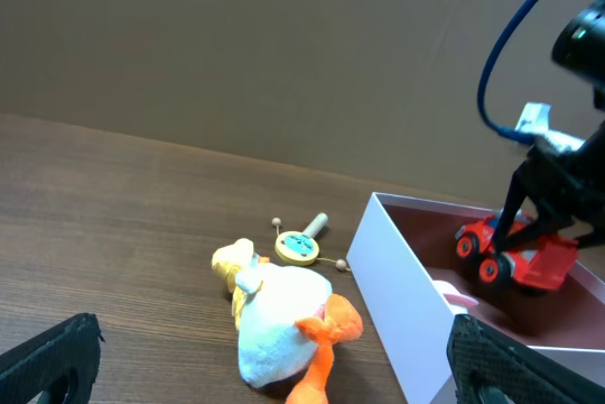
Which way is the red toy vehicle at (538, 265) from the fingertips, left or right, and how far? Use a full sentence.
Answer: With respect to the gripper tips, the lateral displacement of the red toy vehicle at (538, 265) is 24.5 centimetres right.
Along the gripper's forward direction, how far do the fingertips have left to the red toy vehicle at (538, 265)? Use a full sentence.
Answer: Moving straight along its axis, the tool tip reaches the level of the red toy vehicle at (538, 265) after 20.6 centimetres.
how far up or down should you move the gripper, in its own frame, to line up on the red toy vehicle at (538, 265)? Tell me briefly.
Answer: Move 12.9 centimetres down.
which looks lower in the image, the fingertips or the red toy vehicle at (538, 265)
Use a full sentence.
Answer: In the image, the fingertips appear lower than the red toy vehicle at (538, 265).
